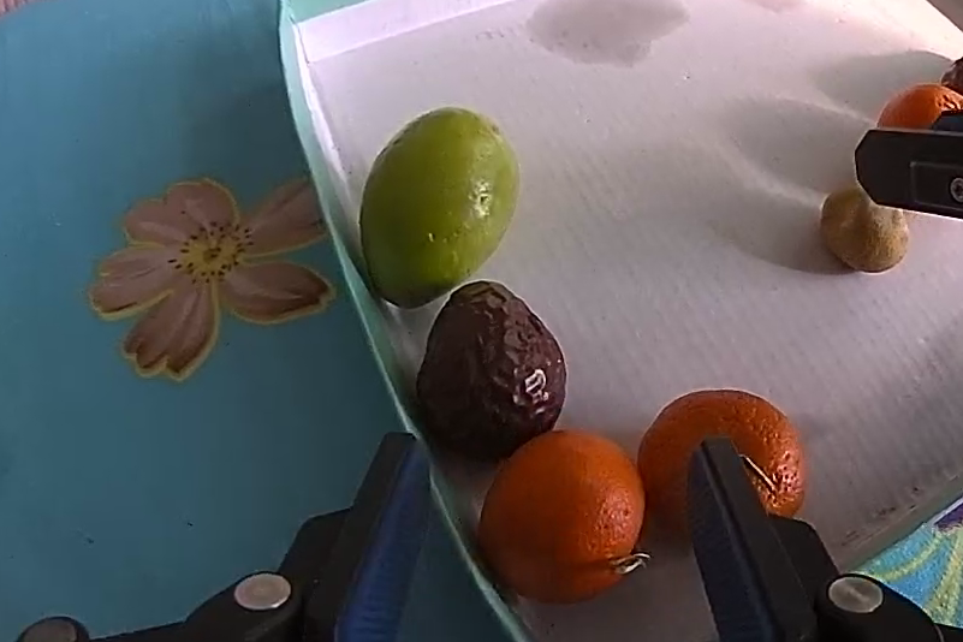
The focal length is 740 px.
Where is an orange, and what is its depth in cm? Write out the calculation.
Position in the image: (560, 521)
Edges: (481, 512), (642, 520)
Size in pixels = √((642 - 481)² + (520 - 512)²) = 161 px
True size ≈ 3.1 cm
Distance = focal length · true size / size in pixels = 740 · 3.1 / 161 = 14.2 cm
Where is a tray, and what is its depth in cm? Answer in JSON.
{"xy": [681, 64], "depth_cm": 25.2}
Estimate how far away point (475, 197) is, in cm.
18.0
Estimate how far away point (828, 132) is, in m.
0.234
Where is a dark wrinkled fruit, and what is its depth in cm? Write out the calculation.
Position in the image: (493, 363)
Edges: (472, 456), (515, 296)
Size in pixels = √((515 - 472)² + (456 - 296)²) = 166 px
True size ≈ 3.7 cm
Distance = focal length · true size / size in pixels = 740 · 3.7 / 166 = 16.5 cm
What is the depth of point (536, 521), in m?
0.133
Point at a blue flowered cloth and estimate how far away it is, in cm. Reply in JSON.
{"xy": [93, 130], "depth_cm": 23.9}
